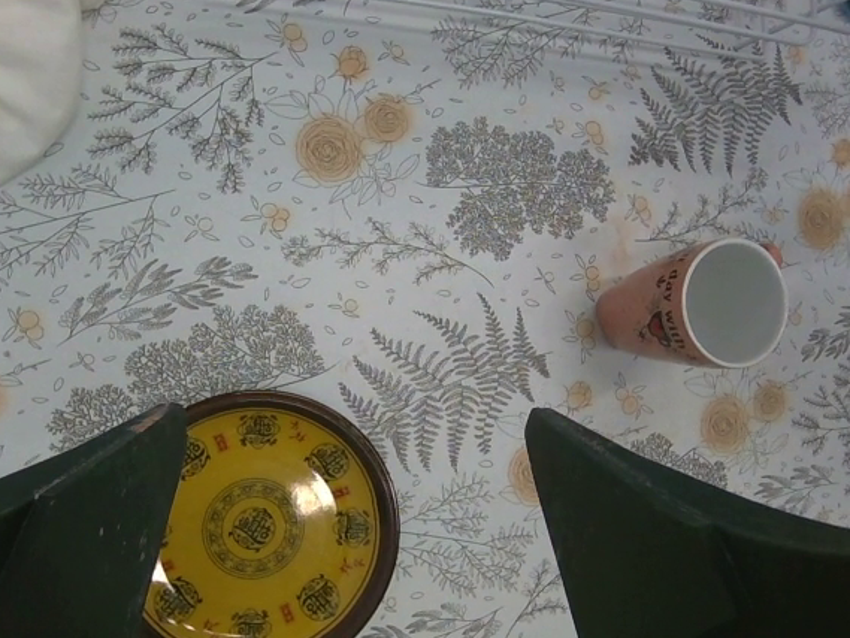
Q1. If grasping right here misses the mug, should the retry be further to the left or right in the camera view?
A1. right

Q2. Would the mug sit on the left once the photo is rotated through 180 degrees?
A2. yes

